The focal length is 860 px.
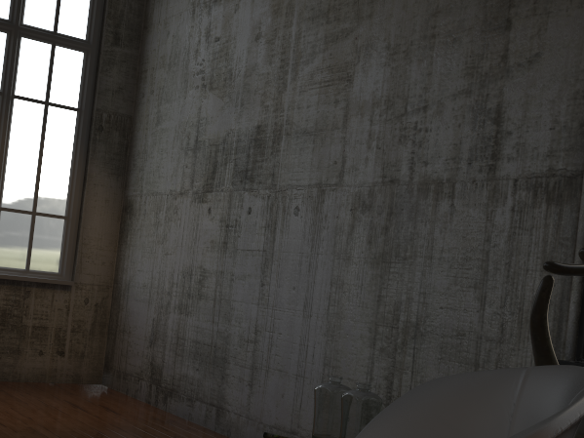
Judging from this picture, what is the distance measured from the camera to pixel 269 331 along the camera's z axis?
6098 millimetres

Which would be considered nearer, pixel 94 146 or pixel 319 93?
pixel 319 93

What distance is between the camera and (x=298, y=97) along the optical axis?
6.19m

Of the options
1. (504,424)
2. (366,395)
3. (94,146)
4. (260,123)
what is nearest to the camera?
(504,424)

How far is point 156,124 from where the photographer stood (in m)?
8.01

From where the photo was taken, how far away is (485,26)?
15.9ft

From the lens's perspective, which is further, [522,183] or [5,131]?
[5,131]

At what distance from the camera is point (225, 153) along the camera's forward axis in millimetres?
6917

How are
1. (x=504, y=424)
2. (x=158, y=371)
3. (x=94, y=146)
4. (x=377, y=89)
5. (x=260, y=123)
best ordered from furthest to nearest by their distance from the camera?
(x=94, y=146) → (x=158, y=371) → (x=260, y=123) → (x=377, y=89) → (x=504, y=424)

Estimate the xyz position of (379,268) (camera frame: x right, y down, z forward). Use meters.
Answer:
(0.53, 0.30, 5.26)

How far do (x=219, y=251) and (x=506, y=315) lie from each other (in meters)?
2.88

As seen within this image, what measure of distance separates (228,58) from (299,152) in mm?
1414

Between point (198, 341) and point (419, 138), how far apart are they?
2717 mm

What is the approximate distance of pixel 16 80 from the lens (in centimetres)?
786

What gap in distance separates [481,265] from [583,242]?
0.59 m

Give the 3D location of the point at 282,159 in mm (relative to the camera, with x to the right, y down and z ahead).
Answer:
(-73, -426, 6258)

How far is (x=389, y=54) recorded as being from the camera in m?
5.46

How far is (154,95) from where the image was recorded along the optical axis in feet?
26.6

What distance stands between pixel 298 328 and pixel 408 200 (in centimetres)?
126

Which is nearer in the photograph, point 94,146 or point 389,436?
point 389,436

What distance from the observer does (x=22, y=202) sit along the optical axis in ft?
25.9

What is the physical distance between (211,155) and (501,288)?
325cm

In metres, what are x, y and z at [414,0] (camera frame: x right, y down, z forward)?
(0.73, -1.31, 5.34)
